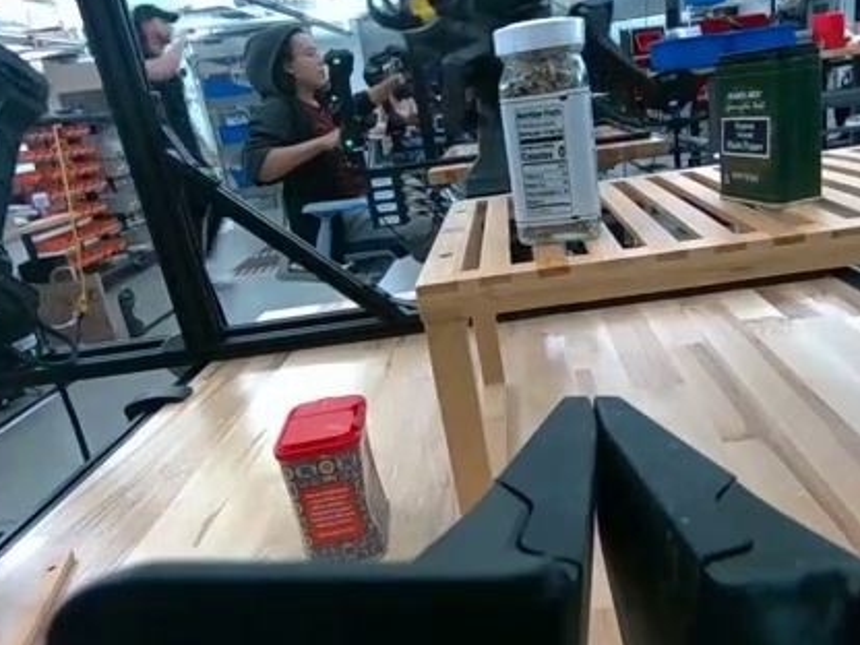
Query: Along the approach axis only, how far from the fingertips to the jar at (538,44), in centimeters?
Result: 26.9 cm ahead.
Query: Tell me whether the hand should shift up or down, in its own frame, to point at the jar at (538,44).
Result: For pointing at the jar at (538,44), the required vertical shift in the tool frame is up.
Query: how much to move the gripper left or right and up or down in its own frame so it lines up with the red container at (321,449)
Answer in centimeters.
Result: It's 12.5 cm left and 13.6 cm down in the gripper's frame.
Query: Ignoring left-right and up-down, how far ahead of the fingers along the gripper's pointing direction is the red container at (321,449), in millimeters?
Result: Roughly 222 mm.
